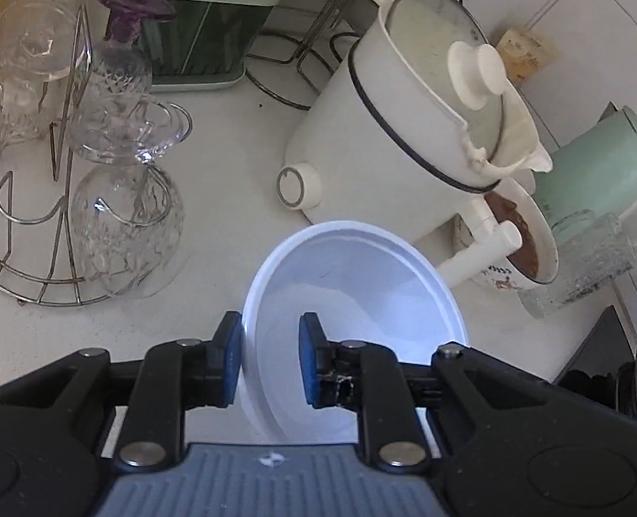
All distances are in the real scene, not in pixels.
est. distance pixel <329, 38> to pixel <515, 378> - 57.0cm
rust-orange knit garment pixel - not in the image
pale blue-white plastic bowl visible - yep
